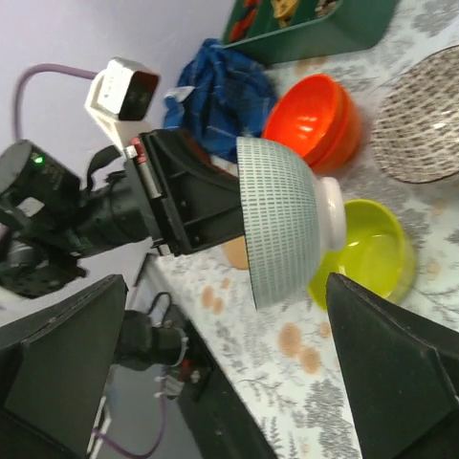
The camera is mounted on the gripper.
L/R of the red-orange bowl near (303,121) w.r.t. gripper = right
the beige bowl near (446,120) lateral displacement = 20.1 cm to the right
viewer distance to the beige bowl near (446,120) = 34.4 cm
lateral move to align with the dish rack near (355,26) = 14.5 cm to the right
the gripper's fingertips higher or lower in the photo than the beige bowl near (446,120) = lower
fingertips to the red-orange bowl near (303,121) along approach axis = 31.6 cm
